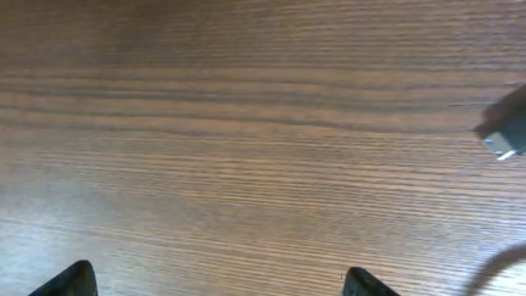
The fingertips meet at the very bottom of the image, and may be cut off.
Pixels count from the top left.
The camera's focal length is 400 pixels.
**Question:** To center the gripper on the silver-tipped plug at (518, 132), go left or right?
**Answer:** right

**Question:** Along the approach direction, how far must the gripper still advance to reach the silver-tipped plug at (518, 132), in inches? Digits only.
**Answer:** 3.3

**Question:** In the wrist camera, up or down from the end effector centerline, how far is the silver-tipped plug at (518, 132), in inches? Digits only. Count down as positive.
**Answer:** -0.3

